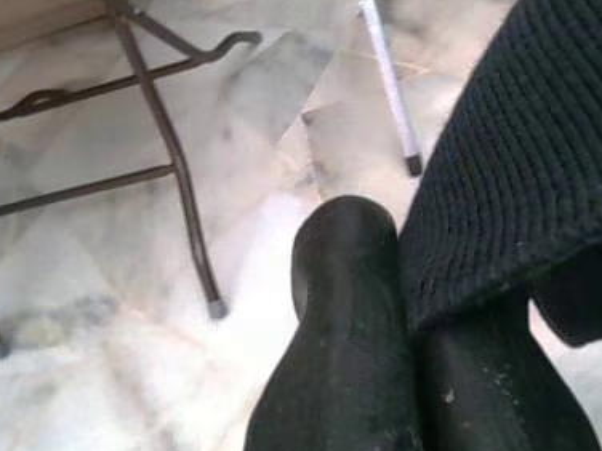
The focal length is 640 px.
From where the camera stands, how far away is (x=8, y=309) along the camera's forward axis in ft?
3.54

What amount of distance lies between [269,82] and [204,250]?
0.40 m

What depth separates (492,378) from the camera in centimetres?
6.0

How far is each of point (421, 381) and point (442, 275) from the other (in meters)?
0.01

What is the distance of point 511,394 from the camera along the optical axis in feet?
0.19

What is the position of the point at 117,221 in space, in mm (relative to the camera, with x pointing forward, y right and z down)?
(1101, -308, -5)

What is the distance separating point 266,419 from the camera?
0.06 metres

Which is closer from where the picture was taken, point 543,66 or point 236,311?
point 543,66

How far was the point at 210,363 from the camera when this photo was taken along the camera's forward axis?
0.89 meters

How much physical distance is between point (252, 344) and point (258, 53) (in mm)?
593

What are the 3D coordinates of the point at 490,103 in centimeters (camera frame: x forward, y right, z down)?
(6.8, 2.0, -1.3)

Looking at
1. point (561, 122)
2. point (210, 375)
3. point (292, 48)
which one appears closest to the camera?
point (561, 122)

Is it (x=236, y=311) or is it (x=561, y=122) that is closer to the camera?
(x=561, y=122)

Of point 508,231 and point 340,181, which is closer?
point 508,231

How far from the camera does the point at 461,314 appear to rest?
0.221 feet

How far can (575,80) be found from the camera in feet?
0.20

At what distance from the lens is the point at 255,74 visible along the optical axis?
1188 millimetres

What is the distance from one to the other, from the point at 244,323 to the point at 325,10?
0.64m

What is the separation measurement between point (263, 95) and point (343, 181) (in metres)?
0.27

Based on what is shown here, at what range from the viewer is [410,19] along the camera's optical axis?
1134 millimetres

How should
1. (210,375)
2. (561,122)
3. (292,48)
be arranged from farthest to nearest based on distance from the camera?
(292,48), (210,375), (561,122)

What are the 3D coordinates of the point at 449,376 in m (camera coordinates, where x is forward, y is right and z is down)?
(0.061, 0.014, 0.015)

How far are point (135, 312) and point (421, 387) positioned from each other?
964mm
